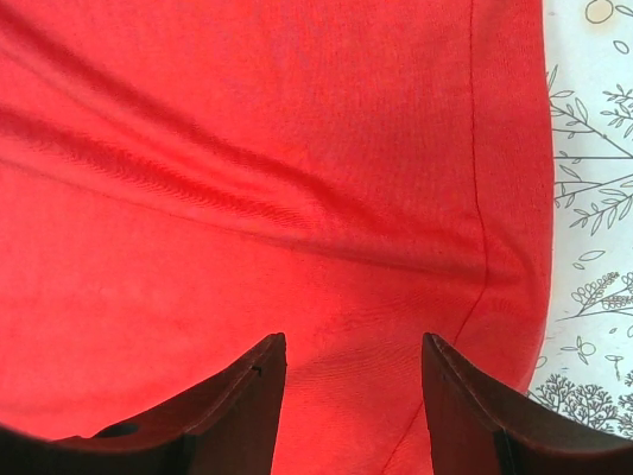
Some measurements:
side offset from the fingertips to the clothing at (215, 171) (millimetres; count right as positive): -62
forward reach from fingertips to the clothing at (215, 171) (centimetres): 9
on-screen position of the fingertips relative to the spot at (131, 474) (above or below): above
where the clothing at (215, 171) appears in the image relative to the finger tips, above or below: above
